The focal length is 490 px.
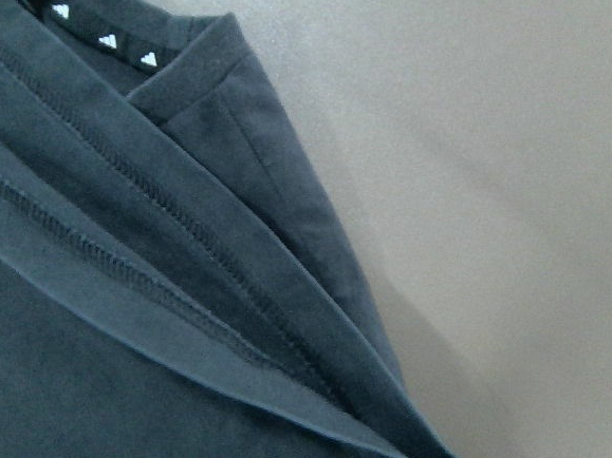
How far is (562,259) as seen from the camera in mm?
159

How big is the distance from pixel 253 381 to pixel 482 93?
0.402 ft

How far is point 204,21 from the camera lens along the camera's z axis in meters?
0.176

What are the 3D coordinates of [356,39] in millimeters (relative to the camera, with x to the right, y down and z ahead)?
(18, -67, 174)

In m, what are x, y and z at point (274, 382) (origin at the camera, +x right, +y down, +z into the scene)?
(-0.010, 0.049, 0.154)

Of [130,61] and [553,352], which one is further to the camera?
[130,61]

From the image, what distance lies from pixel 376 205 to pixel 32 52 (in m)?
0.139

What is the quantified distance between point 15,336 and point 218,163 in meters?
0.097

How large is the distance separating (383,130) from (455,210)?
3.7 centimetres

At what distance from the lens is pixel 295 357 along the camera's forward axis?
15.7 centimetres

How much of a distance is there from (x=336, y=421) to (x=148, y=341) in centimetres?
6.5

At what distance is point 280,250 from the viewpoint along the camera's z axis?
16.1 centimetres

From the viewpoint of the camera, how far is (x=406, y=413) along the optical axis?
0.150 meters

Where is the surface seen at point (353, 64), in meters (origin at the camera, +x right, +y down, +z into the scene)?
(0.017, -0.058, 0.173)

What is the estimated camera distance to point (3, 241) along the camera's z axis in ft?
0.543

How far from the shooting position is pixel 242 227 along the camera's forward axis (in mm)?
164

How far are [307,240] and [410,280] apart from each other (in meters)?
0.037

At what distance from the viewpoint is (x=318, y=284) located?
0.157 meters

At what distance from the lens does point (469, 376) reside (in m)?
0.160

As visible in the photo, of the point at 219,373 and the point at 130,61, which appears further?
the point at 130,61

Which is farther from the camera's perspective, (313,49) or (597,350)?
(313,49)
